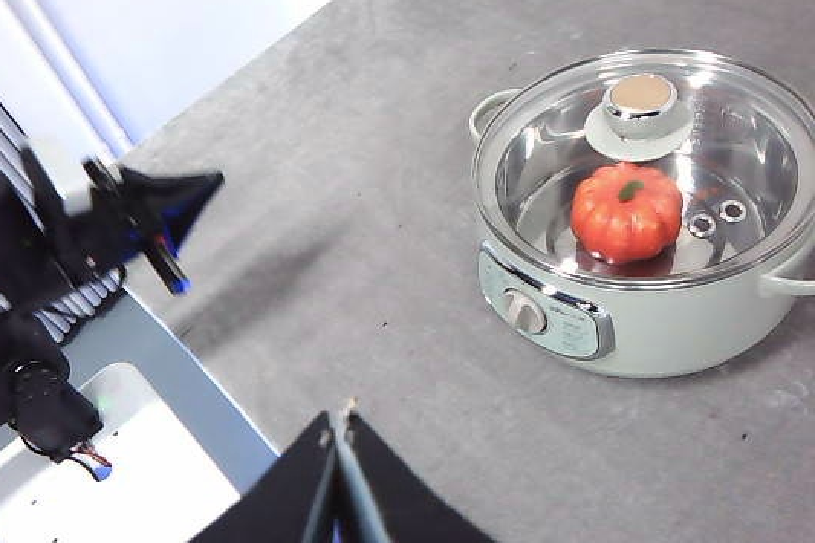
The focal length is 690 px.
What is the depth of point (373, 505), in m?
0.093
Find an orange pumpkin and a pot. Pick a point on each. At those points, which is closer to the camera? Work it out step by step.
Orange pumpkin: pixel (627, 210), depth ≈ 51.1 cm
Pot: pixel (632, 315), depth ≈ 46.2 cm
Depths: 46.2 < 51.1
Closer to the camera: pot
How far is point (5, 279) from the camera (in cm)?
46.3
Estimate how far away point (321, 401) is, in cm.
61.3
